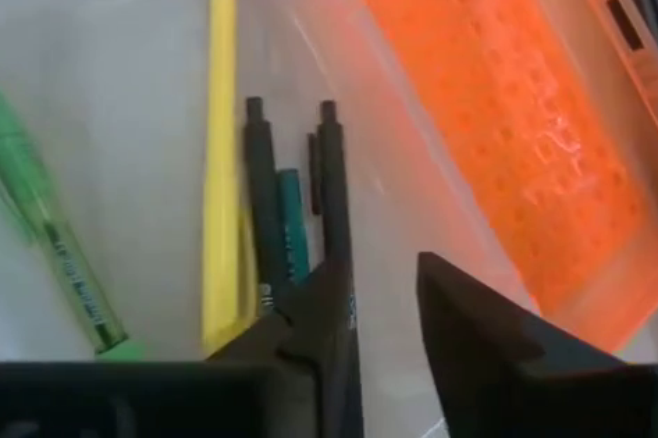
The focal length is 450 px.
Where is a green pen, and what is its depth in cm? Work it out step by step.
Pixel: (41, 237)
Edges: (12, 212), (54, 191)
Size in the image = √((54 - 12)² + (212 - 191)²) = 47 px
Actual size ≈ 1.3 cm
Distance = focal length · actual size / size in the image = 450 · 1.3 / 47 = 12.4 cm
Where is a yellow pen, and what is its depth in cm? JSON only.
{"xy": [221, 148], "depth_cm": 15.2}
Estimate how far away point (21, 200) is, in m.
0.133
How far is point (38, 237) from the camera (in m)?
0.135
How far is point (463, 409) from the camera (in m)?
0.076
